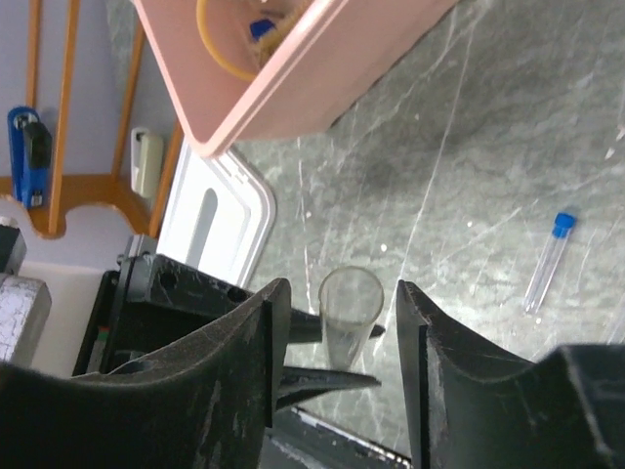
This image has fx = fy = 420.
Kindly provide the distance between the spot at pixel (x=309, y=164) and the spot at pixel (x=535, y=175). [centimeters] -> 25.2 centimeters
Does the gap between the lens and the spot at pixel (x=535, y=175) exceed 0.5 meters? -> no
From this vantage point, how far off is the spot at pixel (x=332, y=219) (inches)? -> 18.6 inches
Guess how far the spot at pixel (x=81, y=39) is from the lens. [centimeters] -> 78.8 centimeters
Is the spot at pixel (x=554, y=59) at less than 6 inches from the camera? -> no
